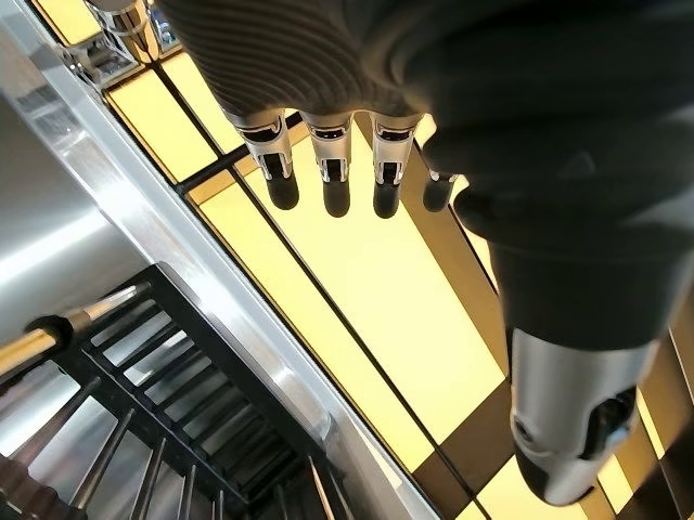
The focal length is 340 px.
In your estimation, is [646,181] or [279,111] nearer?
[646,181]

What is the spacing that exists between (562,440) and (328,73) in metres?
0.09

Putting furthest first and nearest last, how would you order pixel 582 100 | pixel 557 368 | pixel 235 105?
1. pixel 235 105
2. pixel 557 368
3. pixel 582 100

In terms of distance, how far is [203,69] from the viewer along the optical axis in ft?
0.26

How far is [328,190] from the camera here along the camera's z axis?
0.609ft

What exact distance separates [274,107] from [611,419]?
106 millimetres

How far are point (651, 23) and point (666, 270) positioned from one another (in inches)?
1.32

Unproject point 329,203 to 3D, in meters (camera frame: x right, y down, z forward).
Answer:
(-0.015, -0.044, 0.196)

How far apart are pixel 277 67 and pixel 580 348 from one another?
0.264 feet

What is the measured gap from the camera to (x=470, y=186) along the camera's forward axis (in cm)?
6.3

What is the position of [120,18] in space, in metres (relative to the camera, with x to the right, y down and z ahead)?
(-0.272, -0.304, 0.393)

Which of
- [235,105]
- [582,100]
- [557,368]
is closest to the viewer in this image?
[582,100]

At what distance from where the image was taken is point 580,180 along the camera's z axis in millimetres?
48

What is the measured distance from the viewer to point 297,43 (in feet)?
0.21

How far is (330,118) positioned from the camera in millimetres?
100

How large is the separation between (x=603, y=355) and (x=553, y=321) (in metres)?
0.01

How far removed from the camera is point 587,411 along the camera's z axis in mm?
68

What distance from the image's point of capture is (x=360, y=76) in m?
0.07

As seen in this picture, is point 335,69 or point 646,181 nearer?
point 646,181

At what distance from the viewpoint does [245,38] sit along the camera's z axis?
0.213ft

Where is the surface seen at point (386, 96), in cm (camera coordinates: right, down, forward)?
(0.7, -4.2, 7.8)
